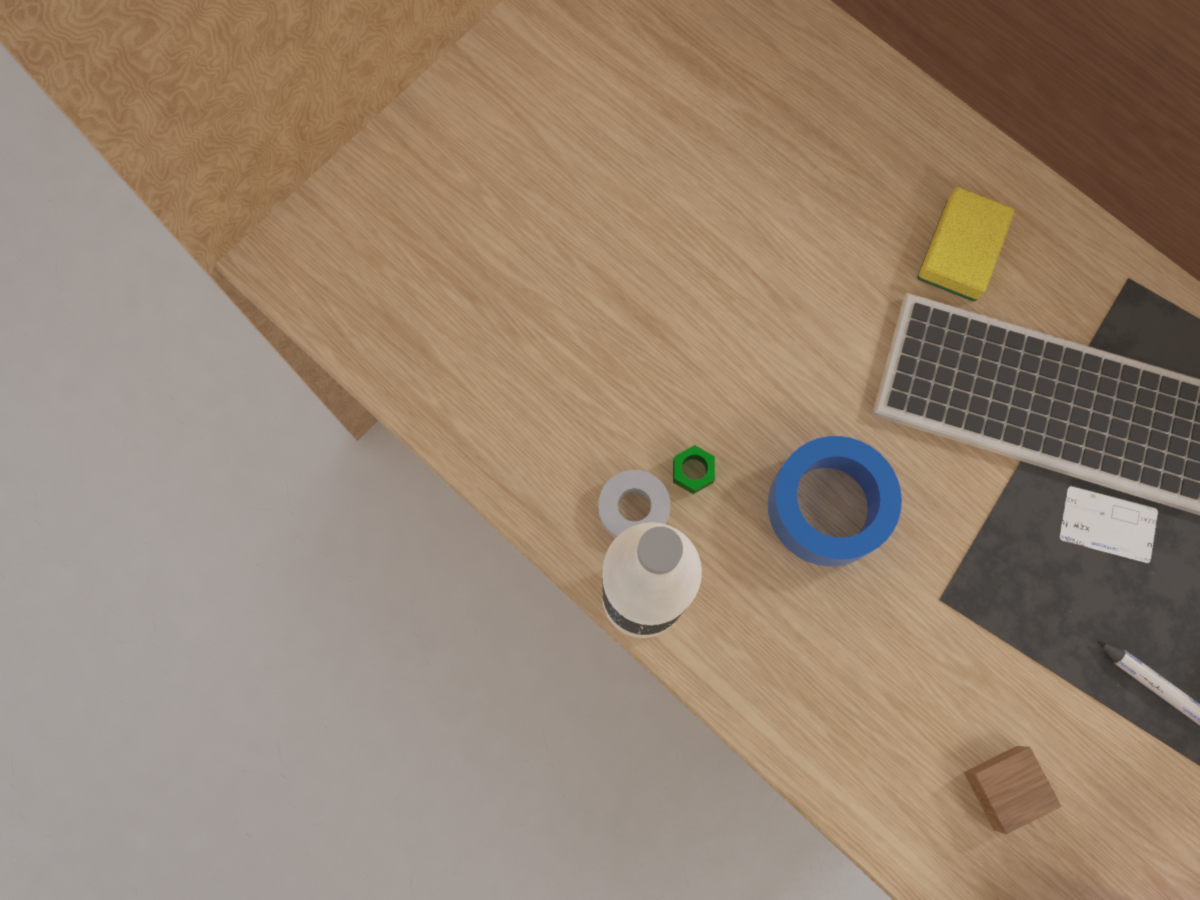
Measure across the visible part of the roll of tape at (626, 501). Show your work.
Physical size ≈ 6.7 cm
Opposite edges: (599, 509), (667, 491)
Apparent size = √((667 - 599)² + (509 - 491)²) = 70 px
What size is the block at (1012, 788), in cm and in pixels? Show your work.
Physical size ≈ 6.1 cm
Opposite edges: (996, 756), (1029, 822)
Apparent size = √((1029 - 996)² + (822 - 756)²) = 74 px
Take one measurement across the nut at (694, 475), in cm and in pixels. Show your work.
Physical size ≈ 4.6 cm
Opposite edges: (694, 445), (694, 493)
Apparent size = 493 - 445 = 48 px
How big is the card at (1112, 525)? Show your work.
Physical size ≈ 8.6 cm
Opposite edges: (1064, 513), (1153, 536)
Apparent size = √((1153 - 1064)² + (536 - 513)²) = 92 px
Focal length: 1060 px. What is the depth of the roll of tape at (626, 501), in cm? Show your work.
Depth = focal length × physical size / apparent size = 1060 × 6.7 / 70 = 101.5 cm
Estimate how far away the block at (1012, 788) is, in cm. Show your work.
Depth = focal length × physical size / apparent size = 1060 × 6.1 / 74 = 87.4 cm
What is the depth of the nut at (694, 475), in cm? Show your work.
Depth = focal length × physical size / apparent size = 1060 × 4.6 / 48 = 101.6 cm
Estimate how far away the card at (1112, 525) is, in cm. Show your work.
Depth = focal length × physical size / apparent size = 1060 × 8.6 / 92 = 99.1 cm
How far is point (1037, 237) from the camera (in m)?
1.08
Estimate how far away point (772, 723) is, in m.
0.96
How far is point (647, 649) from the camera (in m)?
0.98
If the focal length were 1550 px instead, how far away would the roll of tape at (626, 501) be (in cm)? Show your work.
Depth = focal length × physical size / apparent size = 1550 × 6.7 / 70 = 148.4 cm
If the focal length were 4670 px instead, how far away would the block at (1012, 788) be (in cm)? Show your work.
Depth = focal length × physical size / apparent size = 4670 × 6.1 / 74 = 385.0 cm
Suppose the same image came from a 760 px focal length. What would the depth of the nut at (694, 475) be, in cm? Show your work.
Depth = focal length × physical size / apparent size = 760 × 4.6 / 48 = 72.8 cm
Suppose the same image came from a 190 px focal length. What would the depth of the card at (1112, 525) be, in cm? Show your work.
Depth = focal length × physical size / apparent size = 190 × 8.6 / 92 = 17.8 cm
